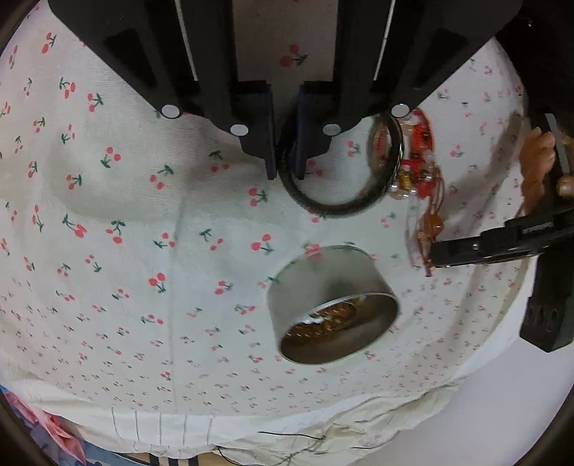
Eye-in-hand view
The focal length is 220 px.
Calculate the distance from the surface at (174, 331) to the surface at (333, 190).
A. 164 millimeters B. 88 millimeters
A
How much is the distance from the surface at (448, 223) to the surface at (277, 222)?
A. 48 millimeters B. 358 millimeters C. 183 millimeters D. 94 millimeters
C
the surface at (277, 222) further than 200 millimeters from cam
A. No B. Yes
A
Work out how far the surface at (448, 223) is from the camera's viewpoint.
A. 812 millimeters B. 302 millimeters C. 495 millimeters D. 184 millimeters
D
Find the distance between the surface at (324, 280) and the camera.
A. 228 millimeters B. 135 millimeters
B
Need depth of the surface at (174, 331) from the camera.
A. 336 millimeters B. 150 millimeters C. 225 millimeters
B
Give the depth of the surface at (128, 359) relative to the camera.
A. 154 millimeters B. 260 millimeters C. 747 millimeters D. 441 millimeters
A
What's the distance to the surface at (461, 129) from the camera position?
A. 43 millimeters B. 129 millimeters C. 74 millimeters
B
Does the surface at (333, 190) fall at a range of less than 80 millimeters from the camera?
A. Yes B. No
B
